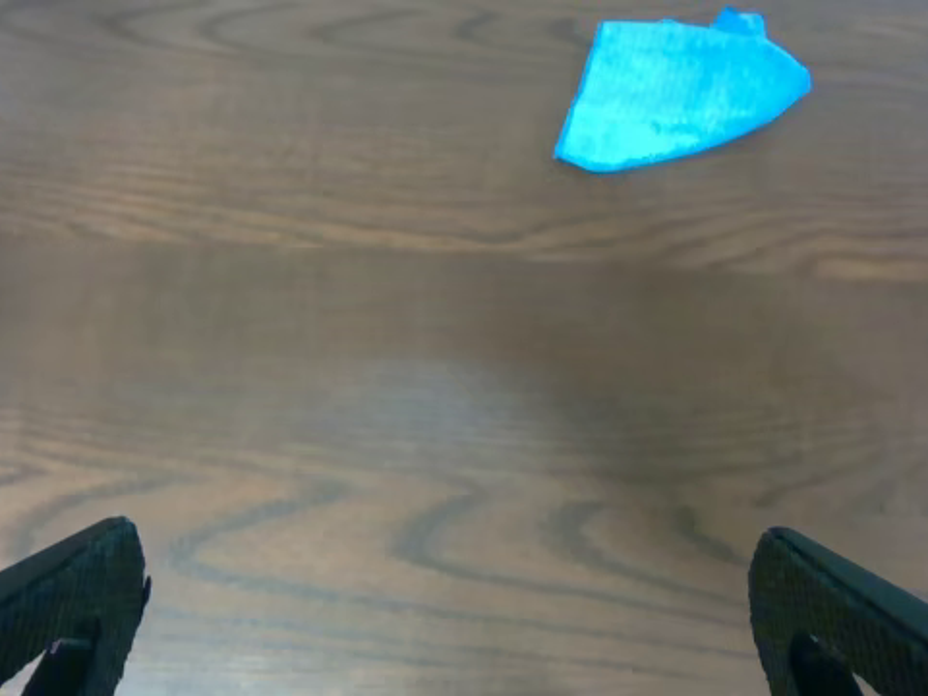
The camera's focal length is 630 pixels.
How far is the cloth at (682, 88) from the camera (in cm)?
50.8
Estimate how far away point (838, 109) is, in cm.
55.5
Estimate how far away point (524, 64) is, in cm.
57.0
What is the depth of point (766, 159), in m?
0.525
